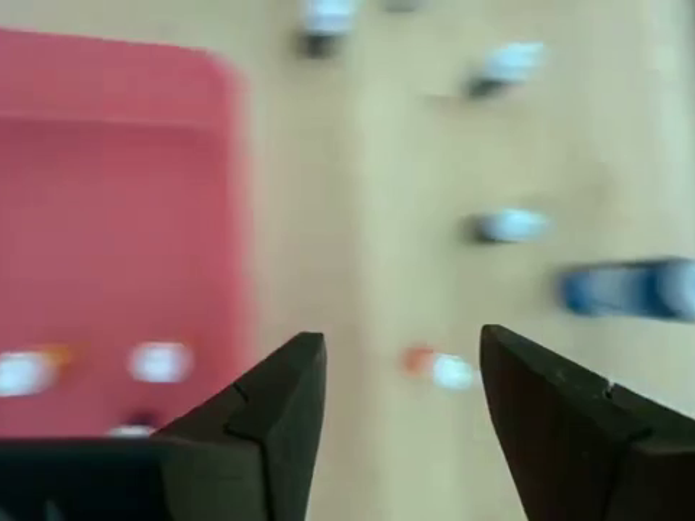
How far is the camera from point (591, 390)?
71 mm

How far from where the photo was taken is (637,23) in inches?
14.09

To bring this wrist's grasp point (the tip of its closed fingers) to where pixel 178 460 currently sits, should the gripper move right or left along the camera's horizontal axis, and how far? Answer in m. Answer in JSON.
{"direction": "left", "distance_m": 0.025}

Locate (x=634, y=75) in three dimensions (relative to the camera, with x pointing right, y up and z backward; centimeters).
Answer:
(22.0, 14.1, -35.2)

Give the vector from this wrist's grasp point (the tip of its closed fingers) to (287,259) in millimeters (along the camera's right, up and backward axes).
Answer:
(-46, 19, -157)

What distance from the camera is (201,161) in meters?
0.26

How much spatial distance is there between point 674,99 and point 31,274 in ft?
1.48

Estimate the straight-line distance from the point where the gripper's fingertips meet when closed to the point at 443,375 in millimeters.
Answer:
143

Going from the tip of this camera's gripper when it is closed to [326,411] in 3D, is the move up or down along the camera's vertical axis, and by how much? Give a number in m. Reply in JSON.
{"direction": "down", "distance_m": 0.066}

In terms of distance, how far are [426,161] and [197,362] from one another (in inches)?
7.08

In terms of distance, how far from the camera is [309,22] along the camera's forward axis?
0.26 metres

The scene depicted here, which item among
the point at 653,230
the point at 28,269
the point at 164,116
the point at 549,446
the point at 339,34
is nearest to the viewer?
the point at 549,446

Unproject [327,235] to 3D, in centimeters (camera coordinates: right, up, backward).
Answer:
(-1.1, 1.5, -27.4)

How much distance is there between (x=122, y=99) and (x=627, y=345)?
35.9 centimetres

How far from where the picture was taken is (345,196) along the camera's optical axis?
0.916ft

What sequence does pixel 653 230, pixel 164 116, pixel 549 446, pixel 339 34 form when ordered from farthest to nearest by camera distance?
pixel 653 230 > pixel 339 34 > pixel 164 116 > pixel 549 446

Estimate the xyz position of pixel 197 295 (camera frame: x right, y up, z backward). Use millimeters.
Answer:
(-79, -19, -250)

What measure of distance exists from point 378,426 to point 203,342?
11.0 cm

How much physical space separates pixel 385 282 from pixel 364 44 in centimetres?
14.9

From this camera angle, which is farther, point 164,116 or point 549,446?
point 164,116

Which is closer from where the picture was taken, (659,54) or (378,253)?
(378,253)

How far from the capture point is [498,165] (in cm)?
31.2

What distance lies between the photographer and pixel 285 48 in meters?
0.28

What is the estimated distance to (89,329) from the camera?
0.23 meters

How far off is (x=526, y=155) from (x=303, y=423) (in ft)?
0.95

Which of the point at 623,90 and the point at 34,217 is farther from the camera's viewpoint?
the point at 623,90

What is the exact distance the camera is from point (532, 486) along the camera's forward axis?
0.08 m
